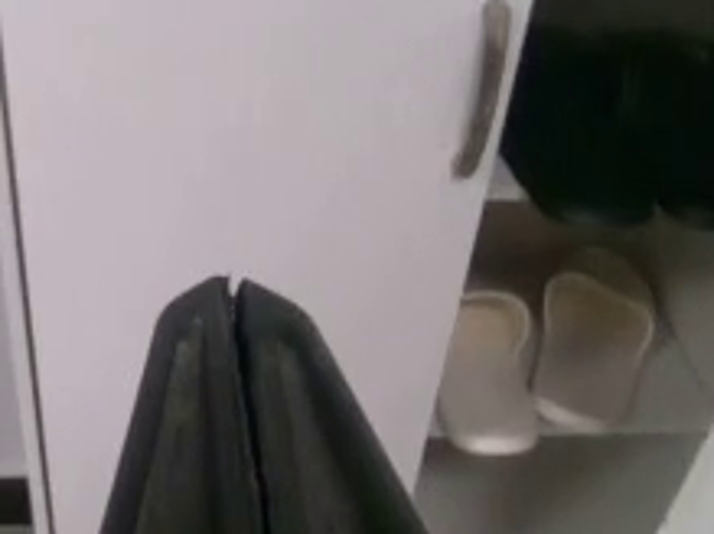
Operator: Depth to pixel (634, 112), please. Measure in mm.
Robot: Depth: 711 mm.
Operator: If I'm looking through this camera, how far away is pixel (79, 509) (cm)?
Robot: Maybe 66.9 cm.
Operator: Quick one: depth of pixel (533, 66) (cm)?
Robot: Around 73.5 cm.
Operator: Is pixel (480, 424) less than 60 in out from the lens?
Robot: Yes
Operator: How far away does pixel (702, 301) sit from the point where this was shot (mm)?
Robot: Somewhere near 840 mm.
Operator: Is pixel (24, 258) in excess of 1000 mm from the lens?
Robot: No
